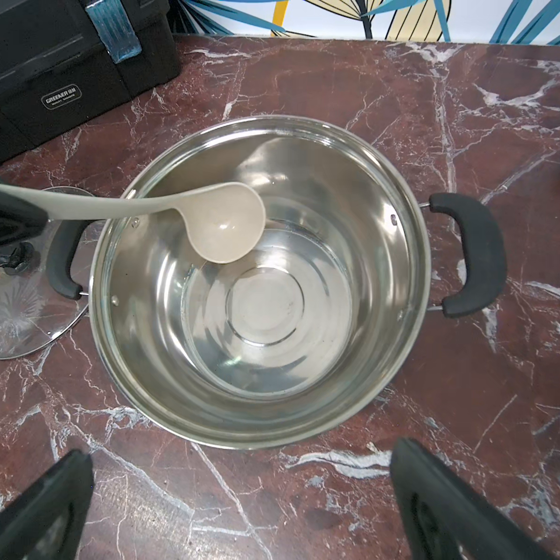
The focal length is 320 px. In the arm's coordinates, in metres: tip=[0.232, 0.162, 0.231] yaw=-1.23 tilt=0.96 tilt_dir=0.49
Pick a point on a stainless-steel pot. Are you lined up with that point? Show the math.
Stainless-steel pot: pixel (248, 351)
Going straight down, the gripper lands at: (288, 454)
Error right in the picture: about -0.036 m
Error up in the picture: about 0.088 m
Picture right, in the arm's axes = (cos(yaw), sin(yaw)) = (cos(-1.23), sin(-1.23)) = (0.334, -0.942)
Picture up, in the arm's axes = (-sin(yaw), cos(yaw)) = (0.942, 0.334)
Move = error right * picture right + error up * picture up = -0.036 * (0.334, -0.942) + 0.088 * (0.942, 0.334) = (0.071, 0.063) m
Goal = tip + move = (0.232, 0.162) + (0.071, 0.063) = (0.303, 0.225) m
Length of the move = sqrt(0.071^2 + 0.063^2) = 0.095 m
Lined up (within 0.02 m)? 0.095 >= 0.02, so no
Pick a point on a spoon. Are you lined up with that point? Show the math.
Spoon: pixel (224, 211)
Going straight down, the gripper lands at: (288, 454)
Error right in the picture: about -0.050 m
Error up in the picture: about 0.210 m
Picture right, in the arm's axes = (cos(yaw), sin(yaw)) = (cos(-1.23), sin(-1.23)) = (0.334, -0.942)
Picture up, in the arm's axes = (-sin(yaw), cos(yaw)) = (0.942, 0.334)
Move = error right * picture right + error up * picture up = -0.050 * (0.334, -0.942) + 0.210 * (0.942, 0.334) = (0.181, 0.117) m
Goal = tip + move = (0.232, 0.162) + (0.181, 0.117) = (0.413, 0.279) m
Length of the move = sqrt(0.181^2 + 0.117^2) = 0.216 m
Lined up (within 0.02 m)? 0.216 >= 0.02, so no
